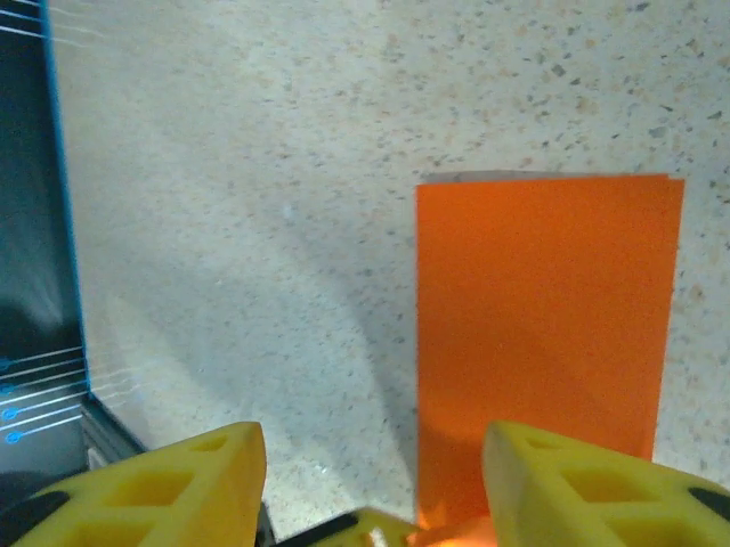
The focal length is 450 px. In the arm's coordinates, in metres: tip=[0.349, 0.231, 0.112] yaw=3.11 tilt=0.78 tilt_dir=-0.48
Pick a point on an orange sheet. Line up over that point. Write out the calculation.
Orange sheet: at (545, 276)
Going straight down, the gripper lands at: (556, 335)
Offset right in the image ≈ -0.006 m
Offset up in the image ≈ 0.023 m
Image right, in the arm's axes = (cos(yaw), sin(yaw)) = (cos(3.11), sin(3.11)) = (-1.000, 0.032)
Image up, in the arm's axes = (-sin(yaw), cos(yaw)) = (-0.032, -1.000)
Move = offset right · image right + offset up · image up = -0.006 · (-1.000, 0.032) + 0.023 · (-0.032, -1.000) = (0.005, -0.023) m
Target = tip + move = (0.349, 0.231) + (0.005, -0.023) = (0.354, 0.208) m
Distance to move = √(0.005² + (-0.023)²) = 0.024 m
Lined up before the move (within 0.02 m)? 0.024 ≥ 0.02, so no
